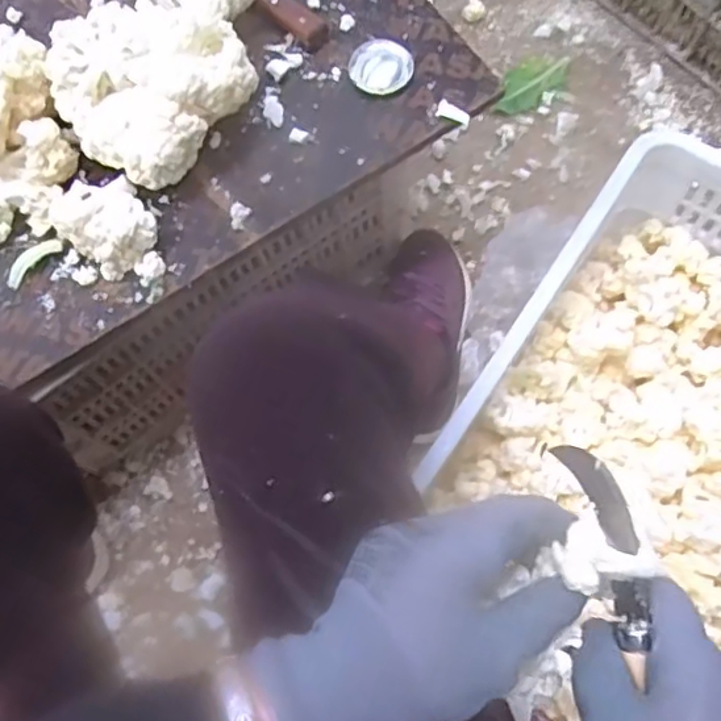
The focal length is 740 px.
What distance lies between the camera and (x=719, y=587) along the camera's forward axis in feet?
2.232

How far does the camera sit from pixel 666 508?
71.4 centimetres

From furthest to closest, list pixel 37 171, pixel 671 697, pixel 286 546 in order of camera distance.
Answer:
pixel 37 171
pixel 286 546
pixel 671 697

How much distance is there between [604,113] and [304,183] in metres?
0.578

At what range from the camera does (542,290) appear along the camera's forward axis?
26.44 inches

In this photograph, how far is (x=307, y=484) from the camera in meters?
0.408

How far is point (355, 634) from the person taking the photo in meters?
0.324

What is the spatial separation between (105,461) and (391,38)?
59.9cm

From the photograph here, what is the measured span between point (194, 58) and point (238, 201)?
134mm

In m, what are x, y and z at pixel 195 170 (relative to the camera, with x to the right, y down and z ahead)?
(-0.164, -0.189, 0.737)

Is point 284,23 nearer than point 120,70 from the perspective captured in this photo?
No

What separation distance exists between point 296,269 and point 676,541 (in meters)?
0.495

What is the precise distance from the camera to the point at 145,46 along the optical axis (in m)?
0.699

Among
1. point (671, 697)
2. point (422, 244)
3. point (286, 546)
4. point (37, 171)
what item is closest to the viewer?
point (671, 697)

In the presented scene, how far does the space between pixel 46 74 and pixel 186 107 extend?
157 mm

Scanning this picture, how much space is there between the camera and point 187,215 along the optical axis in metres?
0.733

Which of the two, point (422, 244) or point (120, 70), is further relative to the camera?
point (422, 244)

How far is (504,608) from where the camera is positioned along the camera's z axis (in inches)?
12.67

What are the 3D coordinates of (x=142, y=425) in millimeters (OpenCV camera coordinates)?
(-268, 80, 914)

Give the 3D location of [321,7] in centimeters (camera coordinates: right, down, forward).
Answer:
(-4.3, -38.7, 81.4)

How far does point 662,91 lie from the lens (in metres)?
1.111

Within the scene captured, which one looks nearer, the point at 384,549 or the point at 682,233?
the point at 384,549

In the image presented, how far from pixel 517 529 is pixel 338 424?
123mm
